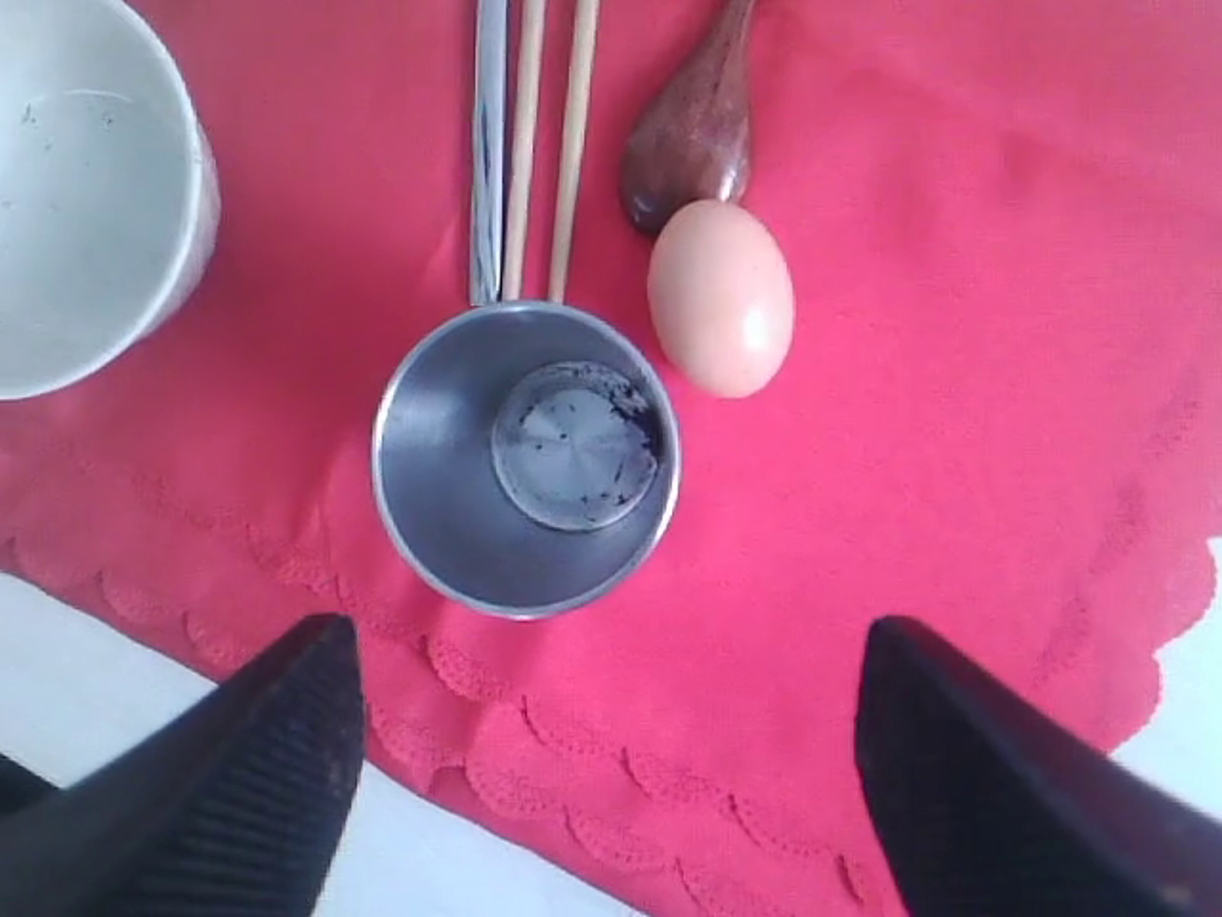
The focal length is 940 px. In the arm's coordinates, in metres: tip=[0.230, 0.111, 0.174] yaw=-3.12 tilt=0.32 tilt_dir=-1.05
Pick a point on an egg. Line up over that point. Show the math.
Egg: pixel (718, 272)
Where the gripper would land: (676, 526)
Gap right in the picture: about 0.007 m
Gap up in the picture: about 0.065 m
Picture right, in the arm's axes = (cos(yaw), sin(yaw)) = (cos(-3.12), sin(-3.12)) = (-1.000, -0.022)
Picture up, in the arm's axes = (-sin(yaw), cos(yaw)) = (0.022, -1.000)
Move = gap right * picture right + gap up * picture up = 0.007 * (-1.000, -0.022) + 0.065 * (0.022, -1.000) = (-0.006, -0.065) m
Target = tip + move = (0.230, 0.111) + (-0.006, -0.065) = (0.224, 0.046) m
Length of the move = sqrt((-0.006)^2 + (-0.065)^2) = 0.065 m
Lined up before moving (within 0.02 m)? 0.065 >= 0.02, so no
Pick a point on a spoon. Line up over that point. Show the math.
Spoon: pixel (690, 142)
Where the gripper would land: (676, 526)
Gap right in the picture: about -0.004 m
Gap up in the picture: about 0.106 m
Picture right, in the arm's axes = (cos(yaw), sin(yaw)) = (cos(-3.12), sin(-3.12)) = (-1.000, -0.022)
Picture up, in the arm's axes = (-sin(yaw), cos(yaw)) = (0.022, -1.000)
Move = gap right * picture right + gap up * picture up = -0.004 * (-1.000, -0.022) + 0.106 * (0.022, -1.000) = (0.006, -0.106) m
Target = tip + move = (0.230, 0.111) + (0.006, -0.106) = (0.236, 0.005) m
Length of the move = sqrt(0.006^2 + (-0.106)^2) = 0.106 m
Lined up before moving (within 0.02 m)? 0.106 >= 0.02, so no
